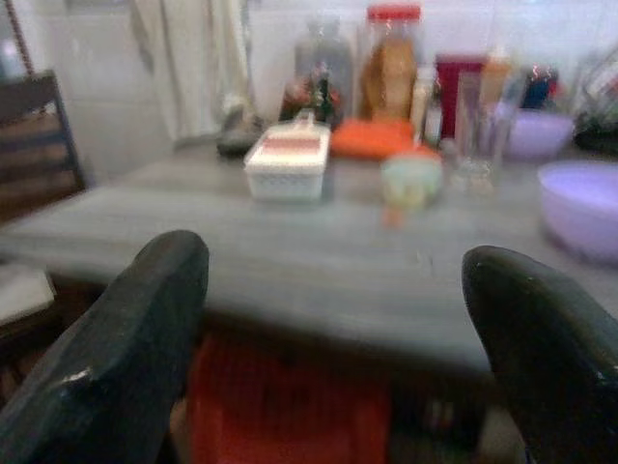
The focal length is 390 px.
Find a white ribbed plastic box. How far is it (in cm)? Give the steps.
Location: (286, 161)
Opposite edges: (246, 157), (326, 157)
Span in pixels = 326 - 246 = 80 px
Actual span ~ 9.9 cm
Depth = focal length * actual span / span in pixels = 390 * 9.9 / 80 = 48.3 cm
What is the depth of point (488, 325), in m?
0.09
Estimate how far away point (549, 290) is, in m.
0.07
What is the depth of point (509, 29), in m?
0.78
